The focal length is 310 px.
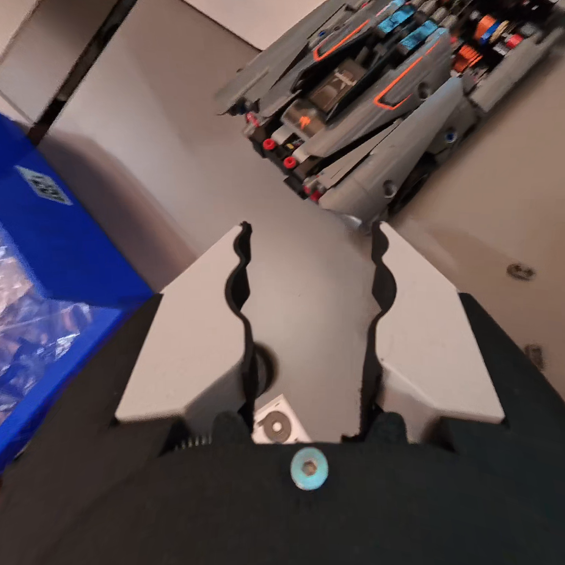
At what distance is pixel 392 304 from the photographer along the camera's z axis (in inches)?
3.47

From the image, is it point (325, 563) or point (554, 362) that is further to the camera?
point (554, 362)

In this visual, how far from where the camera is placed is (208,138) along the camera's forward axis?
0.270 metres

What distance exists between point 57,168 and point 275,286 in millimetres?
260

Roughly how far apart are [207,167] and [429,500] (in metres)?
0.276

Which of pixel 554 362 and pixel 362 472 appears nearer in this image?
pixel 362 472

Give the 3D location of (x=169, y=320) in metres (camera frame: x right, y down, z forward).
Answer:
(-0.029, 0.010, 0.086)

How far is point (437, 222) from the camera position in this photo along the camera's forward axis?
21.2cm

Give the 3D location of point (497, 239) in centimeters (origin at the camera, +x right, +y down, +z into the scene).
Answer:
(15.3, -3.1, 20.0)

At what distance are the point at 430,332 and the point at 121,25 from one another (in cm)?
40.0

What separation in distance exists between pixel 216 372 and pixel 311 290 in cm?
17.6

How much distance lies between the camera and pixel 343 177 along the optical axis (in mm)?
147

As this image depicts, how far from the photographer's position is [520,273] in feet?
0.634

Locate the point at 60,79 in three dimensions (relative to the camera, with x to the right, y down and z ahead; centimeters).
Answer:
(-22.7, -21.2, 32.3)

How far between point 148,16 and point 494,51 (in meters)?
0.312

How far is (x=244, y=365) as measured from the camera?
74 mm

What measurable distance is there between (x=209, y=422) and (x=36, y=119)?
40.9 centimetres

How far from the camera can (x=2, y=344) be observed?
1.031 feet

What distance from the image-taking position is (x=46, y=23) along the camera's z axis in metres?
0.329

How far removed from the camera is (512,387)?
6.3 centimetres
